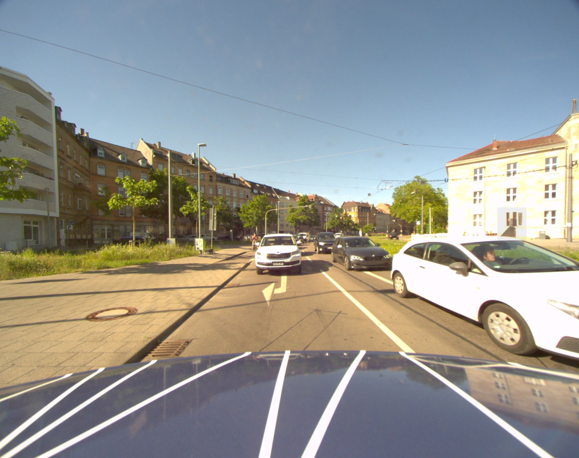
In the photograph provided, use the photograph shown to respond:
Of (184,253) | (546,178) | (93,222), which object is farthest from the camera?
(93,222)

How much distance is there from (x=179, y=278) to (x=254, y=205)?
139 ft

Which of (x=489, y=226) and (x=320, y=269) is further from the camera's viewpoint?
(x=489, y=226)

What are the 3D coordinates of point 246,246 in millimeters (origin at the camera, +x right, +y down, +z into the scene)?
(-5737, 2405, 29365)

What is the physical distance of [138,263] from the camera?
36.9 feet

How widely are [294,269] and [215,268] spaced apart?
4608mm

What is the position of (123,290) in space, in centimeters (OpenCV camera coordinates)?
(-487, 180, 638)

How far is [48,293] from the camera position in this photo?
5.88 meters

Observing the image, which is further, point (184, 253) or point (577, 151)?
point (577, 151)

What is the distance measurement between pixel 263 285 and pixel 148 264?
7.55 m

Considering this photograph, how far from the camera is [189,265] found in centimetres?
1166

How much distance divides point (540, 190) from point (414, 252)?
4084 cm

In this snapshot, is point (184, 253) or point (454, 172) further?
point (454, 172)

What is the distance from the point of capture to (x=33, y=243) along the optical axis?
83.0 feet

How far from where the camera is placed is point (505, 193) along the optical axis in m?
32.8

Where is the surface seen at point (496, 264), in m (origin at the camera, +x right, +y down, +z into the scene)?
(3.57, 0.61, 3.85)

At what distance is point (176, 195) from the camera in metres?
33.8

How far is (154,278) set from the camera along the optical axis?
8.08 metres

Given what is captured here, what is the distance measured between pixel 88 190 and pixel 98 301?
41.0 m

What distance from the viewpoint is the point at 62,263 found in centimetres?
996

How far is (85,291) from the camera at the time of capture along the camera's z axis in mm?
6106

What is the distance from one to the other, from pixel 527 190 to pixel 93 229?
68842 mm

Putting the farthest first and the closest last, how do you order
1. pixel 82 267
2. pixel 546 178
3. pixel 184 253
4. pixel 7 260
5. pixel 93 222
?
pixel 93 222 → pixel 546 178 → pixel 184 253 → pixel 82 267 → pixel 7 260
